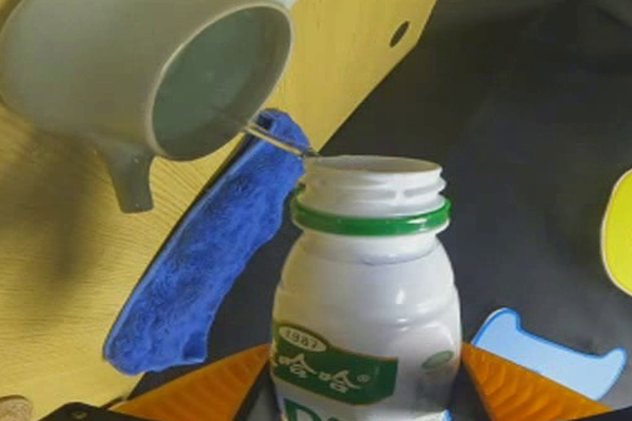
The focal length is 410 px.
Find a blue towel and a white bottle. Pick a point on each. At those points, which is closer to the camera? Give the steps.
Blue towel: pixel (231, 220), depth: about 33.8 cm
White bottle: pixel (366, 339), depth: about 10.0 cm
Compare the depths: 10.0 < 33.8
Closer to the camera: white bottle
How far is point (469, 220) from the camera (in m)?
0.573
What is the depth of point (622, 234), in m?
0.533
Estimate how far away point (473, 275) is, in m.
0.537
